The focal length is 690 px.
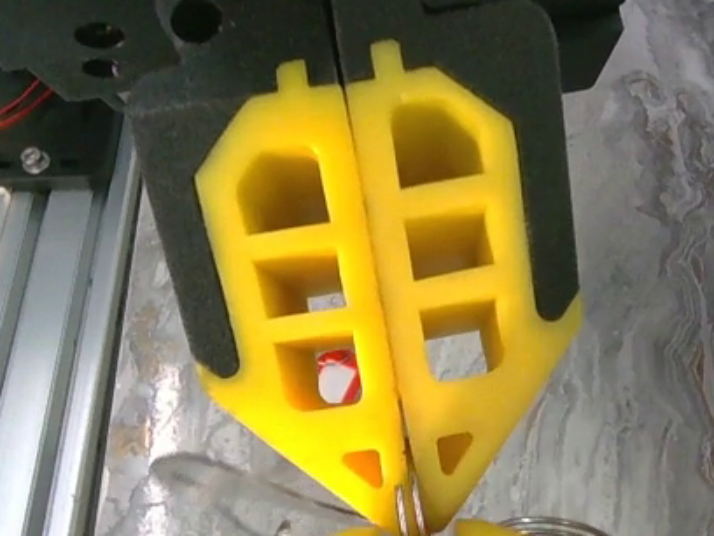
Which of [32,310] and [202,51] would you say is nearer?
[202,51]

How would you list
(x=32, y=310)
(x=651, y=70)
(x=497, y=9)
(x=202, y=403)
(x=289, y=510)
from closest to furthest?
(x=497, y=9), (x=289, y=510), (x=202, y=403), (x=32, y=310), (x=651, y=70)

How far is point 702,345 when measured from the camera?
0.299 meters

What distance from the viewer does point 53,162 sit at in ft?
1.188

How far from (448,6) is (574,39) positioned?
0.051 metres

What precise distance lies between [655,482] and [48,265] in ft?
0.968

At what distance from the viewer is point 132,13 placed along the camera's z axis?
0.318 ft

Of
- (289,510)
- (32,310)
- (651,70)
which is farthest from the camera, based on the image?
(651,70)

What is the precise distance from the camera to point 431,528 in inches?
3.61

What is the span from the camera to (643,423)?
0.282 metres

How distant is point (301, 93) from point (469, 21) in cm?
2.2

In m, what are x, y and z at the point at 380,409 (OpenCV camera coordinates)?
(0.003, 0.018, 0.088)

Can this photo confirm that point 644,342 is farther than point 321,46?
Yes

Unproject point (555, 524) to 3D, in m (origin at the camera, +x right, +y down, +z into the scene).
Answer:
(0.079, 0.103, 0.263)

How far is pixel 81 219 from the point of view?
35.5 centimetres

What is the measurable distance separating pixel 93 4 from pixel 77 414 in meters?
0.244

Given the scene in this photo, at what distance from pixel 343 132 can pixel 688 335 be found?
271 mm

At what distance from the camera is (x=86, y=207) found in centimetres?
35.9

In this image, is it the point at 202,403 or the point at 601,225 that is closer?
the point at 202,403

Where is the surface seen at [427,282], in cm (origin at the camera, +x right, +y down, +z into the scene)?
(0.9, 0.2, 8.6)

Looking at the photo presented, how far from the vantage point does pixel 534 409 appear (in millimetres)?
289

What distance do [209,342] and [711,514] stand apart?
25.4cm

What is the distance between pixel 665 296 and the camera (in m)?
0.313
